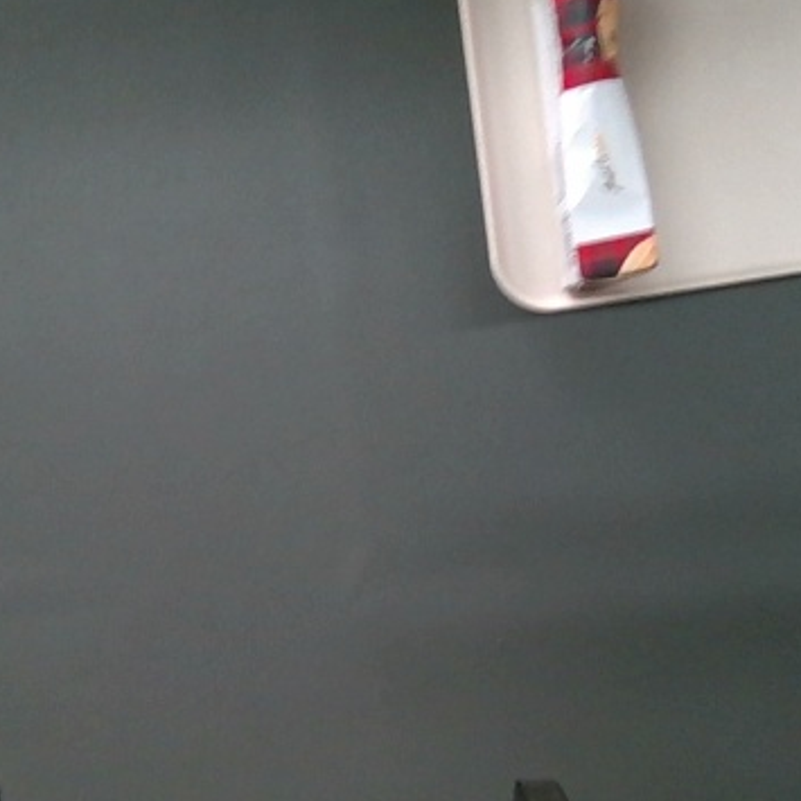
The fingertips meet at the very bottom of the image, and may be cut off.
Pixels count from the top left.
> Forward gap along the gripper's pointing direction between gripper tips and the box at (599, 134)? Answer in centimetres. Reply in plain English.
For the fingertips to be even with the box at (599, 134), the arm must advance 34.6cm.
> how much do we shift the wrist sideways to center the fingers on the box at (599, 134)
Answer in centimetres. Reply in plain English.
I need to move sideways to line up with the box at (599, 134), and the move is 16.8cm right.
